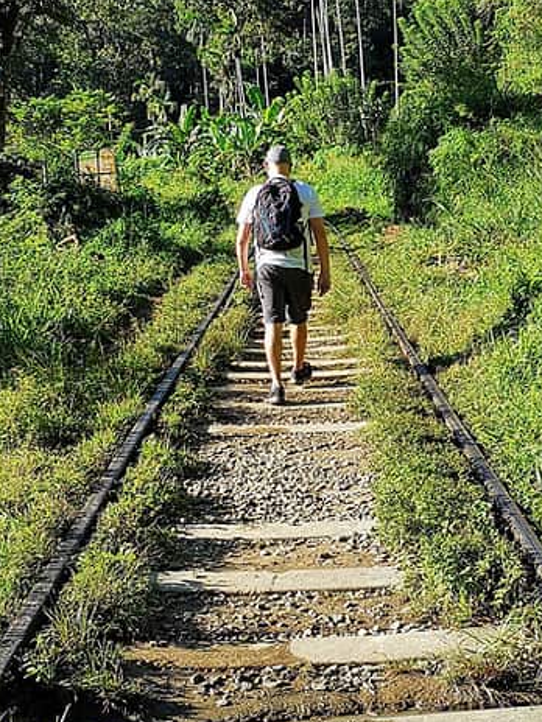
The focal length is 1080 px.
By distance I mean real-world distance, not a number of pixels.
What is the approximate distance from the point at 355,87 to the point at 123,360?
28716 millimetres

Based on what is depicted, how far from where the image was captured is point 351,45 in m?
67.9

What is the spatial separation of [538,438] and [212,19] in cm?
1570

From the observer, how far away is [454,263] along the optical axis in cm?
1378

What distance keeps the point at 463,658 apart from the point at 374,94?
35.4m

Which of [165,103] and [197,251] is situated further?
[165,103]

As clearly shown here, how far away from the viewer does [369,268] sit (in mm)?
15543

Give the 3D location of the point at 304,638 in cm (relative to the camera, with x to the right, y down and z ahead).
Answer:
(13, 107, 420)

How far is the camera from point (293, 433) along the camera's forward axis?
732 centimetres

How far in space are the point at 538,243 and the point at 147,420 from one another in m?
5.18

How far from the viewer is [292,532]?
5.39 metres

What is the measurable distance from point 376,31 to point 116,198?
5497 centimetres

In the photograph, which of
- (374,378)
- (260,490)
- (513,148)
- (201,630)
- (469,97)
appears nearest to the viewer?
(201,630)

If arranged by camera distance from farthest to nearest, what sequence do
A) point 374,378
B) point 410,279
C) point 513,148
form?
point 513,148
point 410,279
point 374,378

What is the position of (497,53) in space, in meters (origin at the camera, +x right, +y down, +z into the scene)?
(4.43, -6.01, 20.59)

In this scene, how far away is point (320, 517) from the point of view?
18.5ft

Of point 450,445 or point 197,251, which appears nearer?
point 450,445

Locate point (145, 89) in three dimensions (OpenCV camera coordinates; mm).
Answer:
(-2344, -5104, 20056)

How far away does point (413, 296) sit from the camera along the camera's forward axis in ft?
39.6

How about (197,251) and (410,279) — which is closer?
(410,279)

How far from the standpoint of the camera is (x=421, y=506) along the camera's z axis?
5.08 meters

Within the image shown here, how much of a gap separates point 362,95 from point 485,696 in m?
33.3

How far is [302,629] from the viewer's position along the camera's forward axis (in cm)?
429
